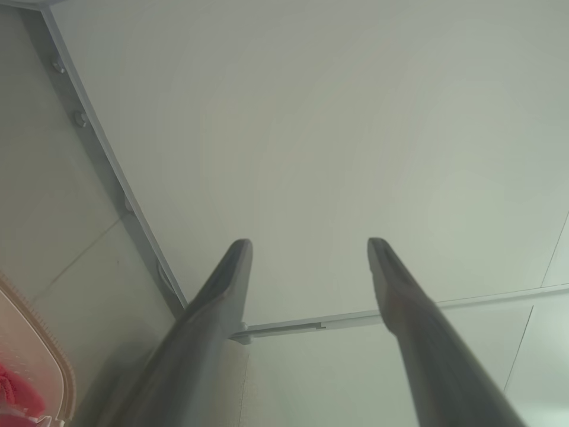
Prompt: I'm wondering how far pixel 228,163 is from pixel 56,279. Measure in inches. Answer in a sentence.
Response: As the crow flies, pixel 56,279 to pixel 228,163 is 16.6 in.

Prompt: I'm wondering how far pixel 539,303 is from pixel 347,312. Measure in inches. Answer in a sentence.
Response: As the crow flies, pixel 347,312 to pixel 539,303 is 26.0 in.

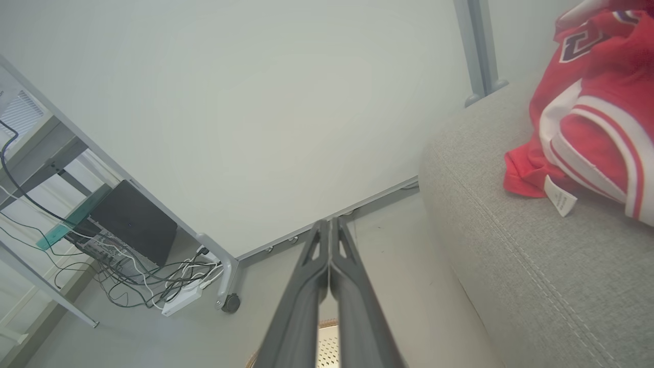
Prompt: I'm wondering how far pixel 419,248 is from pixel 415,284. Measure in inches. Answer in a sentence.
Response: As the crow flies, pixel 415,284 to pixel 419,248 is 4.3 in.

Prompt: I'm wondering how far pixel 47,133 is from pixel 478,208. Measure in inches. Answer in a sentence.
Response: As the crow flies, pixel 478,208 to pixel 47,133 is 44.3 in.

